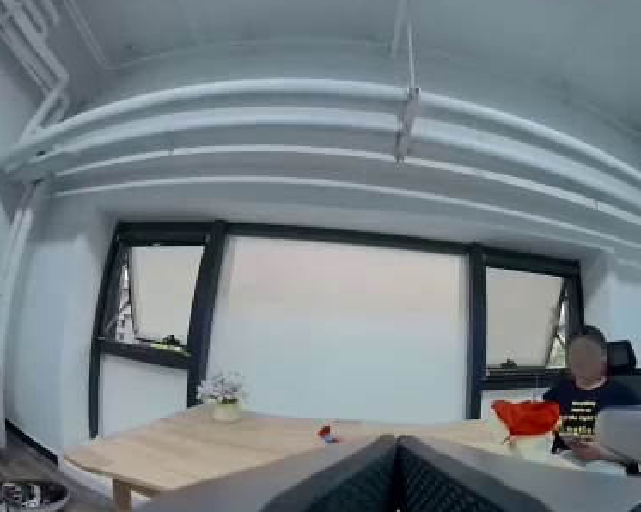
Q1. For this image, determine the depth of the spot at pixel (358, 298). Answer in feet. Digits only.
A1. 5.0

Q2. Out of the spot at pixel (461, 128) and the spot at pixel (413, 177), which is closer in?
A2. spot at pixel (461, 128)

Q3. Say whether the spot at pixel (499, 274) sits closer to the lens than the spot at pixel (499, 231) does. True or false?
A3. false

